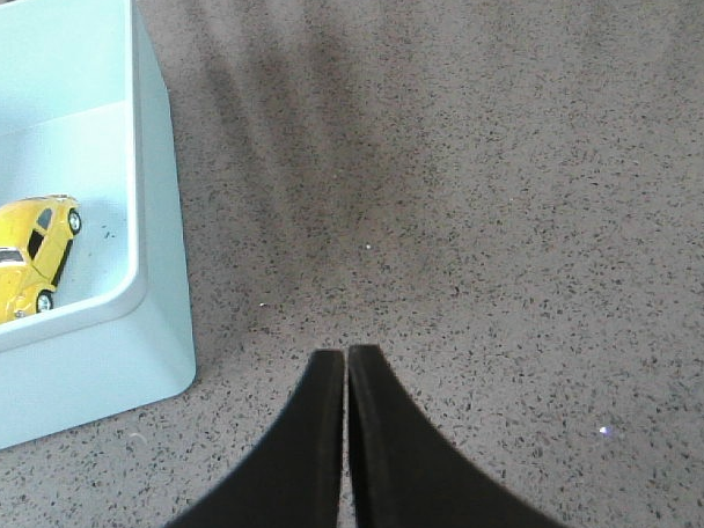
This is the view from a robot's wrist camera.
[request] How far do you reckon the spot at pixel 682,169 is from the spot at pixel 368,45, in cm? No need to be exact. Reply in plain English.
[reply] The straight-line distance between the spot at pixel 682,169 and the spot at pixel 368,45 is 28 cm.
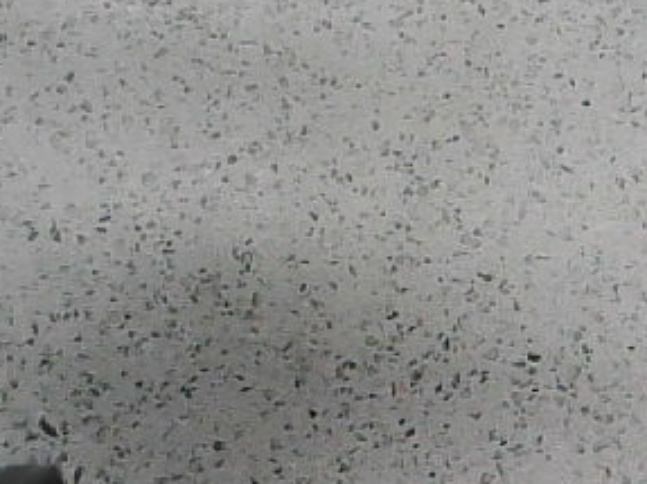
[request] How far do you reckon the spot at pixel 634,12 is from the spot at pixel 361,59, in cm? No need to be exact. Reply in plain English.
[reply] The straight-line distance between the spot at pixel 634,12 and the spot at pixel 361,59 is 8 cm.
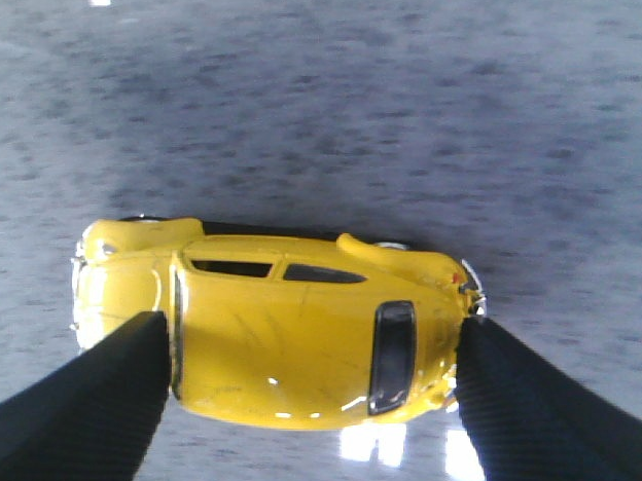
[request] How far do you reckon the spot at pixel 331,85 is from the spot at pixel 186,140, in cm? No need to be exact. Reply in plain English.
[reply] The straight-line distance between the spot at pixel 331,85 and the spot at pixel 186,140 is 4 cm.
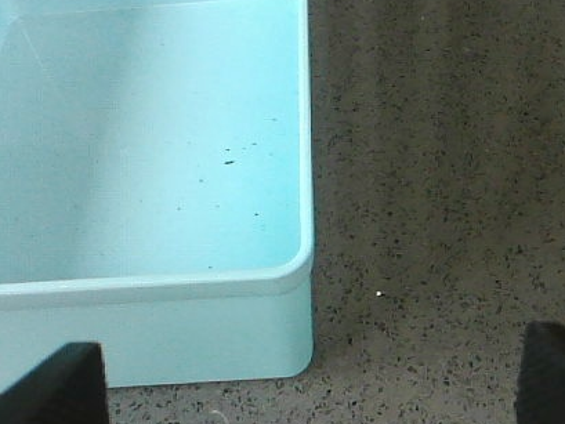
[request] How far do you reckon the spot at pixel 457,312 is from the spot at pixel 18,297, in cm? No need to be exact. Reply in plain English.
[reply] The straight-line distance between the spot at pixel 457,312 and the spot at pixel 18,297 is 20 cm.
